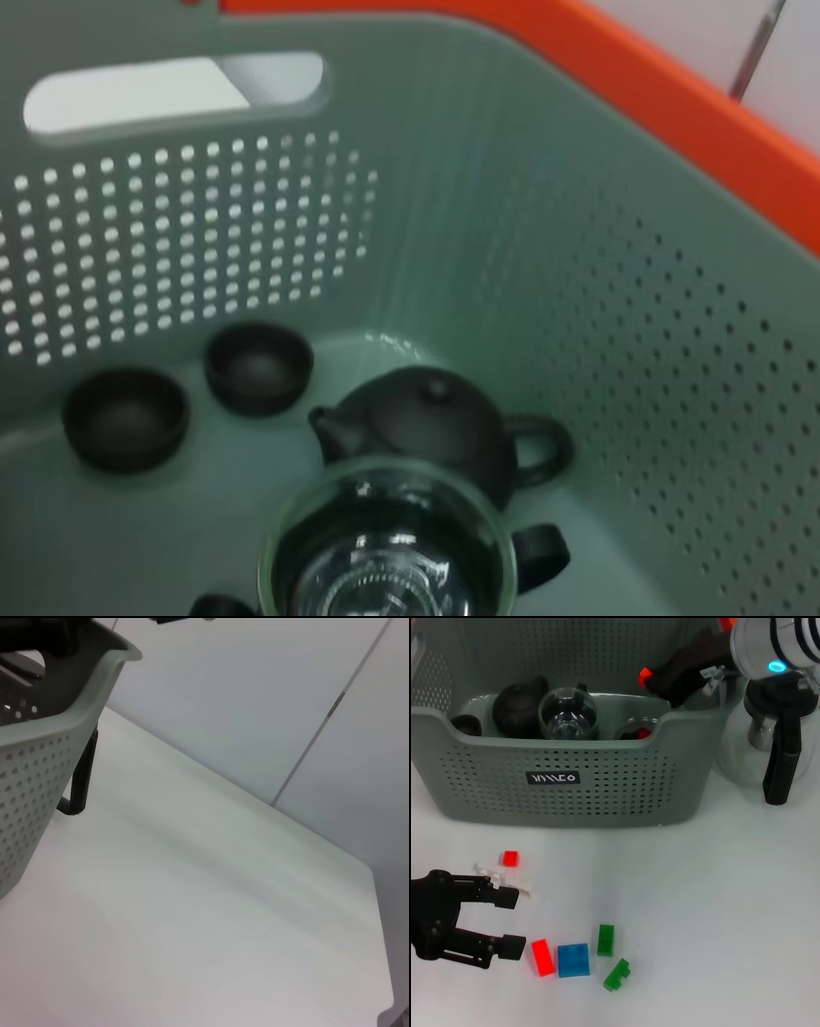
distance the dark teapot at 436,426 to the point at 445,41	15.2 centimetres
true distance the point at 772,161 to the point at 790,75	4.5 centimetres
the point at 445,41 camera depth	37.4 centimetres
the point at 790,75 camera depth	32.7 centimetres
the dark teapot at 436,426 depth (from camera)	37.5 centimetres
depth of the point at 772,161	30.2 centimetres
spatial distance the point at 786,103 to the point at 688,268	6.6 centimetres
